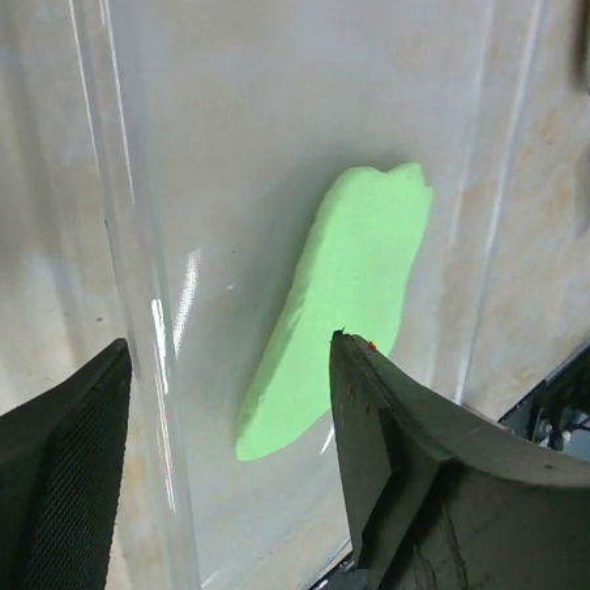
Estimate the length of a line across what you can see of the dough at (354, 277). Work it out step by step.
Actual size ≈ 14.3 cm
Edge pixels: (291, 443), (397, 167)
Size in the image = √((397 - 291)² + (443 - 167)²) = 296 px
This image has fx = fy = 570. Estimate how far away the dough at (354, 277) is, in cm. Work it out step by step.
Distance from the camera = focal length × actual size / size in the image = 570 × 14.3 / 296 = 27.5 cm
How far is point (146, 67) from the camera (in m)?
0.169
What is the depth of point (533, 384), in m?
0.525
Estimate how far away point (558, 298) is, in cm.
47.3
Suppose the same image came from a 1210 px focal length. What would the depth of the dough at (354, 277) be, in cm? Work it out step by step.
Distance from the camera = focal length × actual size / size in the image = 1210 × 14.3 / 296 = 58.5 cm
